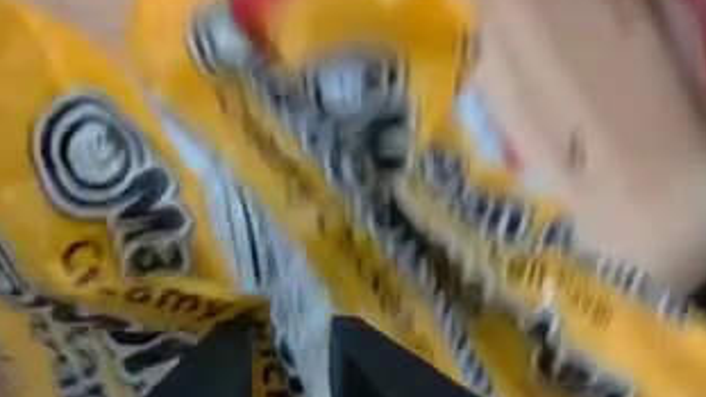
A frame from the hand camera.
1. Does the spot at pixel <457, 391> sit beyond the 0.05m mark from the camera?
Yes.
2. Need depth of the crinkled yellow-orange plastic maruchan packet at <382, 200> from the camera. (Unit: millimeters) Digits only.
136
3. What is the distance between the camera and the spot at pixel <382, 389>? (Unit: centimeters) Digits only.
8.3
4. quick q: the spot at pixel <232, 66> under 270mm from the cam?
Yes.
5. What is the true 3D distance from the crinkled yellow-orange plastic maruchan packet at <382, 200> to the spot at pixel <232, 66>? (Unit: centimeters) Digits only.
3.6
